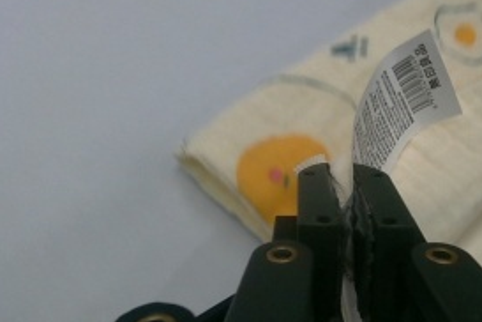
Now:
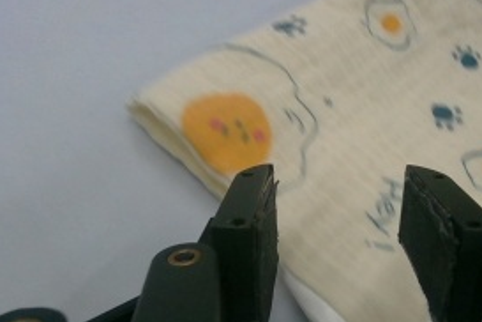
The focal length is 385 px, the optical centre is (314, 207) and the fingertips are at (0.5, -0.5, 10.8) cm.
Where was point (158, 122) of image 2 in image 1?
[210, 175]
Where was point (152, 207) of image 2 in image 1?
[206, 268]
